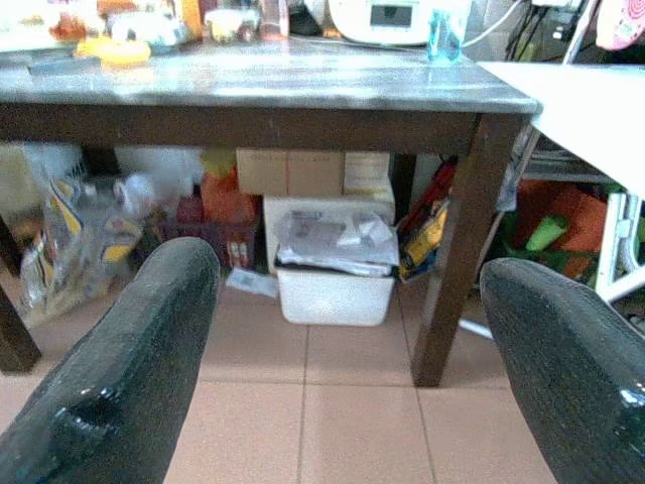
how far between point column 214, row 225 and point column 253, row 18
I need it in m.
0.595 metres
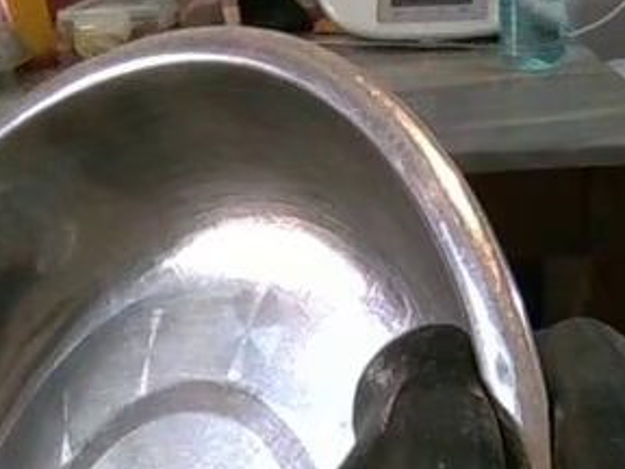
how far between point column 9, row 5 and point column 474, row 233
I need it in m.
1.026 metres
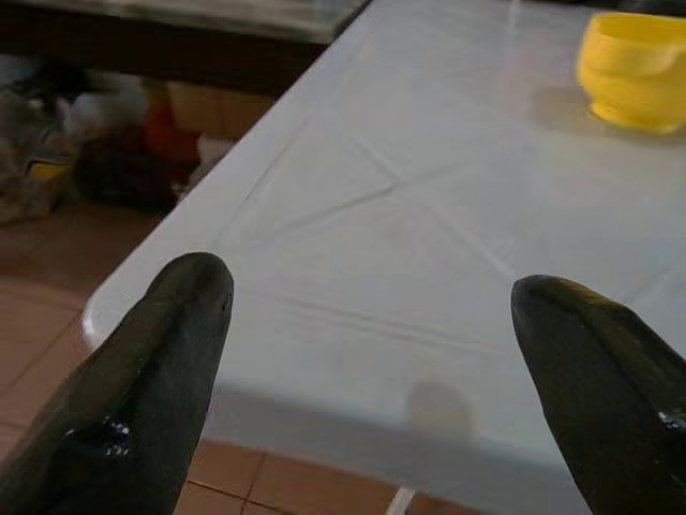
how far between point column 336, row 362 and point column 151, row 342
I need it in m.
0.078 metres
